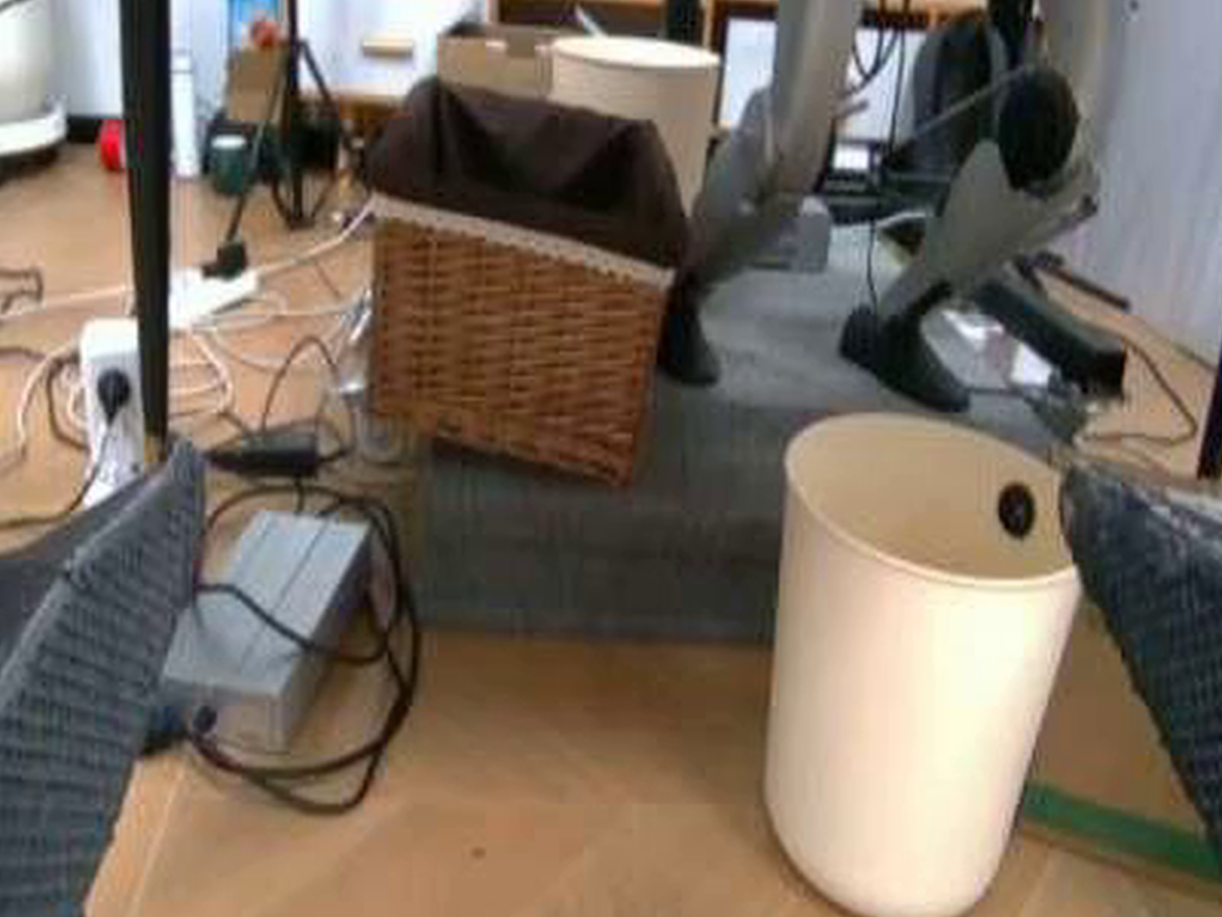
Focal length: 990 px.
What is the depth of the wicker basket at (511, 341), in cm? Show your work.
Physical size ≈ 28.6 cm
Edge pixels: (377, 307), (649, 376)
Apparent size = √((649 - 377)² + (376 - 307)²) = 281 px
Distance = focal length × physical size / apparent size = 990 × 28.6 / 281 = 100.8 cm
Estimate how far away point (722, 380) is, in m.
1.300
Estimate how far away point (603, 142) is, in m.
1.345
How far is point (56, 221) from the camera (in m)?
2.106
